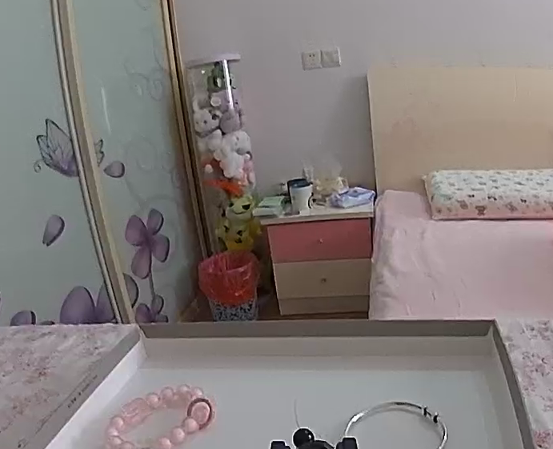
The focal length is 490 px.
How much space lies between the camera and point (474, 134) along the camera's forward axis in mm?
2091

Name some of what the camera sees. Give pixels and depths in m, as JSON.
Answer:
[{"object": "bed", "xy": [468, 272], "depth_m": 1.327}]

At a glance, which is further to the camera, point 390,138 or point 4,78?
point 390,138

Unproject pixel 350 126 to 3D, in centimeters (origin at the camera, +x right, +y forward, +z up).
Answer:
(34.0, 228.8, 47.1)

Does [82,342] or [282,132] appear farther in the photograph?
[282,132]

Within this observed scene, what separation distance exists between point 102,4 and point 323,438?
6.246 ft

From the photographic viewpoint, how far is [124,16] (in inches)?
75.08

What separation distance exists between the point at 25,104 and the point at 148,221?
0.803 meters

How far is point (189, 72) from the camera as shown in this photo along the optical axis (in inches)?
88.47

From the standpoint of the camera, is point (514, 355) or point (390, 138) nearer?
point (514, 355)

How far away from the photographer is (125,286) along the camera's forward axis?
1759 millimetres

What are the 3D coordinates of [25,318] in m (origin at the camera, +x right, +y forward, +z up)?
(-0.735, 1.288, -0.239)

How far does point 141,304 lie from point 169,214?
0.497 metres

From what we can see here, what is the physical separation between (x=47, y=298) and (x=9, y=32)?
0.842 meters

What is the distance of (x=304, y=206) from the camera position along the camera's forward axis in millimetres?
2140

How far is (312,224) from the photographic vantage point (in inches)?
81.69

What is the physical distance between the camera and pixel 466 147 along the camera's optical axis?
6.925ft

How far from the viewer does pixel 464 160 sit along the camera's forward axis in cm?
212.7
